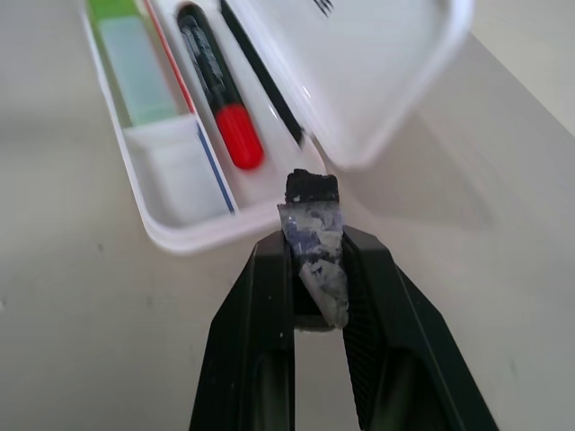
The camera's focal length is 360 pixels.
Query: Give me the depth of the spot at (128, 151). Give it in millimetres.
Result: 175 mm
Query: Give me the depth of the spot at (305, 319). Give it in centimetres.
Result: 8.0 cm
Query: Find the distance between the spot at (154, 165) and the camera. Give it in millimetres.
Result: 178 mm
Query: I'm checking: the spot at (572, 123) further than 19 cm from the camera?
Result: yes
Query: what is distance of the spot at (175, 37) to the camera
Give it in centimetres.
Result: 21.8 cm
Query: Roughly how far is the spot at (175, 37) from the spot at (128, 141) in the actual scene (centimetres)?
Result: 8.4 cm
